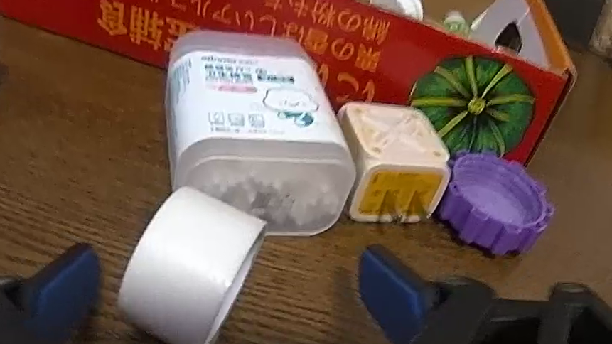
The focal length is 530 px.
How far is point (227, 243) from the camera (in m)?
0.129
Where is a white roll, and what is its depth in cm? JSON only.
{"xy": [188, 267], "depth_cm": 12.6}
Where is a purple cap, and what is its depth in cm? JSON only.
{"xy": [497, 210], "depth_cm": 20.2}
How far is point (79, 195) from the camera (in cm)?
19.8
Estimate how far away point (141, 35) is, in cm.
27.8
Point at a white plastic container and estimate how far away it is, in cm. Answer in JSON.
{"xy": [256, 139], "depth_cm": 17.5}
